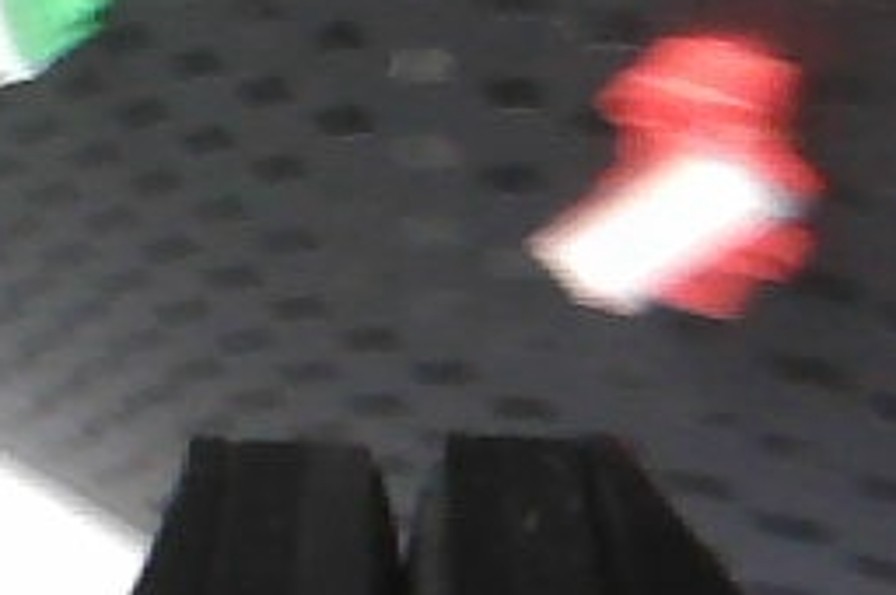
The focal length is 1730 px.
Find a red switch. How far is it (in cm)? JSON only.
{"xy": [694, 222], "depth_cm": 22.4}
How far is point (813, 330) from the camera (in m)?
0.25
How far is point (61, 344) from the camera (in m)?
0.39
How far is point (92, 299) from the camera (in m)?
0.37
